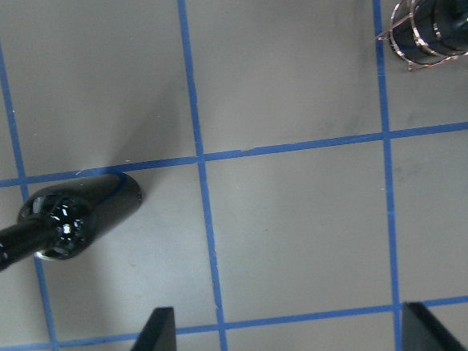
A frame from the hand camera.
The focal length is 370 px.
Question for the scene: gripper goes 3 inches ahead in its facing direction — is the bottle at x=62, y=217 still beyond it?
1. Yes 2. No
1.
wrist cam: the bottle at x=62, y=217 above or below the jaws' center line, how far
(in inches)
Up: 0.2 inches
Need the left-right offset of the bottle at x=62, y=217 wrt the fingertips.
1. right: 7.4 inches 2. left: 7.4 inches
2.
